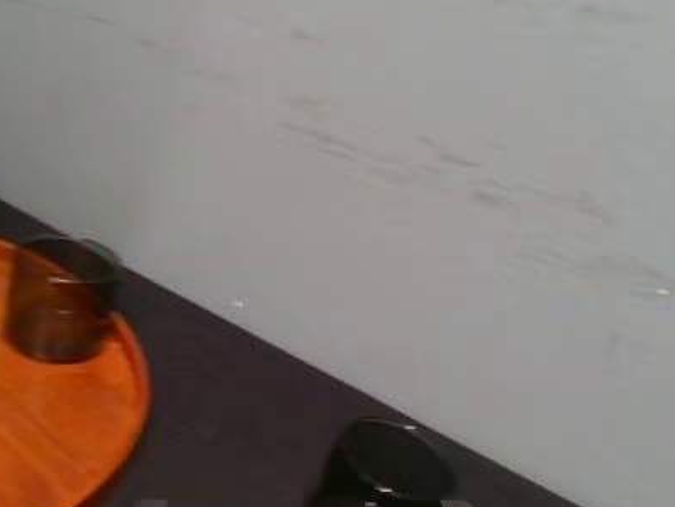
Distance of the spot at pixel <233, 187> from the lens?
20.8 inches
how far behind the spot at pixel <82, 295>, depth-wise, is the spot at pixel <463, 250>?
3.6 inches
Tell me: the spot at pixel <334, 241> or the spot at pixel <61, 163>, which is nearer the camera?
the spot at pixel <334, 241>
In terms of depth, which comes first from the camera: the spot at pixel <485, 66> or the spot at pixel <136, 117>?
the spot at pixel <485, 66>
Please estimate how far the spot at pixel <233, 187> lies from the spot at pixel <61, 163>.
6.9 inches
